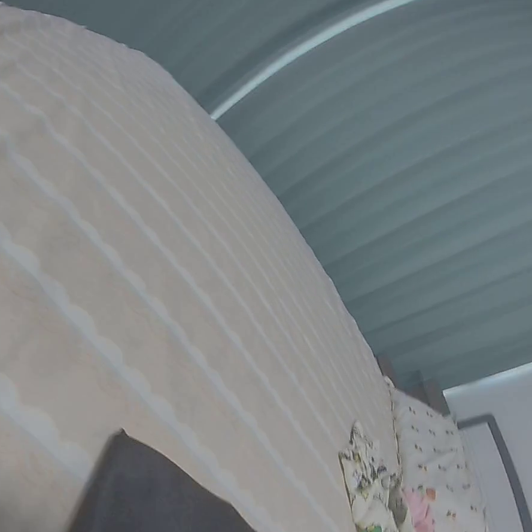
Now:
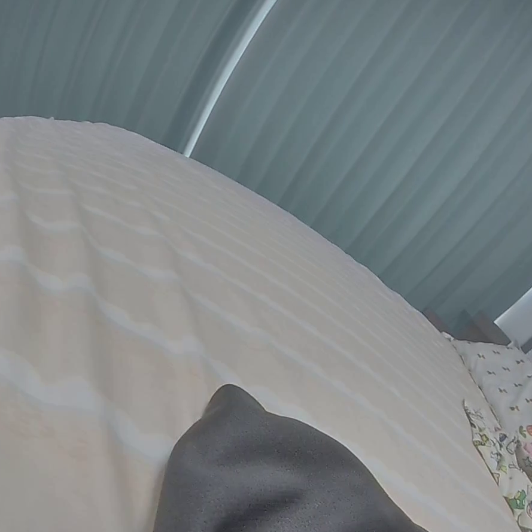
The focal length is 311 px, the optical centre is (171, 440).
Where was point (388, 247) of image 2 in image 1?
[368, 279]
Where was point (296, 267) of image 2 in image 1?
[211, 212]
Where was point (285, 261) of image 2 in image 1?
[199, 201]
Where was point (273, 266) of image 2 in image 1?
[173, 192]
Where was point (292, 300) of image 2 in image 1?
[157, 215]
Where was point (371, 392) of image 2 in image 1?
[186, 315]
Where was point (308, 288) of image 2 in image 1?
[202, 225]
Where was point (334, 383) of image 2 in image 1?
[122, 274]
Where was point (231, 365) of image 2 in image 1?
out of view
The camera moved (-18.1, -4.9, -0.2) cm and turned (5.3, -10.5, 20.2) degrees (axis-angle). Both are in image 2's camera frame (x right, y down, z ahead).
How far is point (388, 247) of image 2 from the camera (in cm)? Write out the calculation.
Match in image 1: (368, 279)
Lens distortion: too large to triangulate
Estimated depth ≈ 112.7 cm
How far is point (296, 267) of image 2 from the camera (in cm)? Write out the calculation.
Match in image 1: (211, 212)
Lens distortion: too large to triangulate
Estimated depth ≈ 43.9 cm
